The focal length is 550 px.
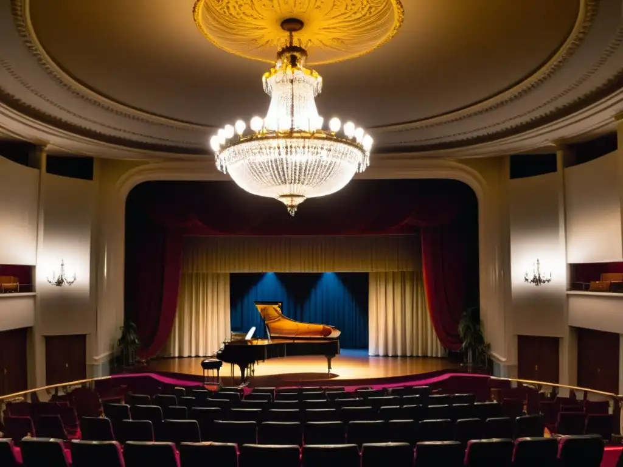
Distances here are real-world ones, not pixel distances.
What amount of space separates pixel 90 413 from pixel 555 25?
315 inches

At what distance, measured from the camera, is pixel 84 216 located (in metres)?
12.1

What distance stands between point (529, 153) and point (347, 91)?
219 inches

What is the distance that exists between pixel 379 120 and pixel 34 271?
762 centimetres

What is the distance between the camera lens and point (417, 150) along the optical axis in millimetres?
12641

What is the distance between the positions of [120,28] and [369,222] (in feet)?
28.4

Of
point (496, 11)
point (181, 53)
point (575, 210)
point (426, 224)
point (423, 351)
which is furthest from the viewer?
point (423, 351)

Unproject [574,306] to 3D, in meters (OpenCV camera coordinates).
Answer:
(5.20, 1.44, 10.96)

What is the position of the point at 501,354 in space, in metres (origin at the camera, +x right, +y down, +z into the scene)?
(4.18, 2.68, 12.24)

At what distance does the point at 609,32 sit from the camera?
6434 mm

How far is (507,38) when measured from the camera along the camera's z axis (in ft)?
22.3

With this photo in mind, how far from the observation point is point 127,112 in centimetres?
984

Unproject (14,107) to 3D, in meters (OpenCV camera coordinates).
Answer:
(-4.87, -2.06, 9.10)

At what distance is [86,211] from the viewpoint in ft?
39.8

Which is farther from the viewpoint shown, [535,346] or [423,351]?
[423,351]

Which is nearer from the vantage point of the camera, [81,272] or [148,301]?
[81,272]

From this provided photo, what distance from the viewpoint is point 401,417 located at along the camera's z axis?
254 inches

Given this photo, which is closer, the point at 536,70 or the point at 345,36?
the point at 345,36

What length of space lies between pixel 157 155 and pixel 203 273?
17.2 feet

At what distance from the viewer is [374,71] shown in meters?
8.02

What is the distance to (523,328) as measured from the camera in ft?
38.9

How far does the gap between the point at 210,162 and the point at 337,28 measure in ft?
24.2

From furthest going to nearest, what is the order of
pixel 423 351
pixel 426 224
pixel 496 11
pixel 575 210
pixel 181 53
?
pixel 423 351
pixel 426 224
pixel 575 210
pixel 181 53
pixel 496 11
